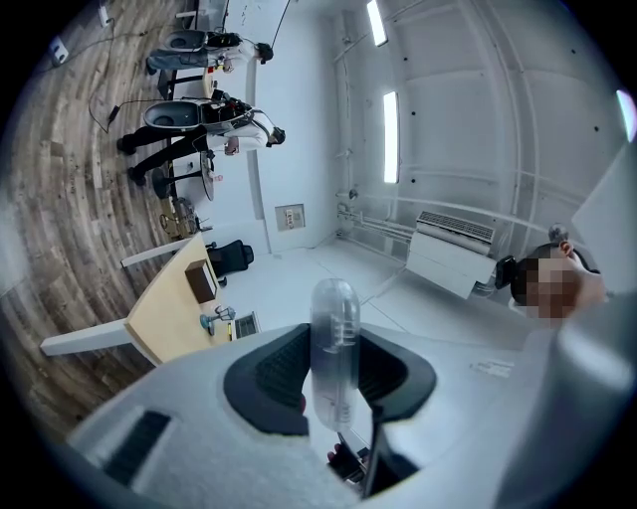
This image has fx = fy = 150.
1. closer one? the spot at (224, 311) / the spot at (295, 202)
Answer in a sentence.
For the spot at (224, 311) versus the spot at (295, 202), closer to the camera is the spot at (224, 311).
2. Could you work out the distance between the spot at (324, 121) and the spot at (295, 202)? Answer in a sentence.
The straight-line distance between the spot at (324, 121) and the spot at (295, 202) is 1.69 m.
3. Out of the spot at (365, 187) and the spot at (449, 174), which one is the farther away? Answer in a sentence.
Of the pair the spot at (365, 187) and the spot at (449, 174), the one farther out is the spot at (365, 187).
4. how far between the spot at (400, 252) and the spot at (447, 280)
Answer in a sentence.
Measured point to point, the spot at (400, 252) and the spot at (447, 280) are 1.03 m apart.
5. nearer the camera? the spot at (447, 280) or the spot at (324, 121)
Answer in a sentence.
Between the spot at (447, 280) and the spot at (324, 121), the one closer to the camera is the spot at (447, 280).
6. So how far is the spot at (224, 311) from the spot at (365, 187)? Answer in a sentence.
The vector from the spot at (224, 311) to the spot at (365, 187) has a length of 2.86 m.
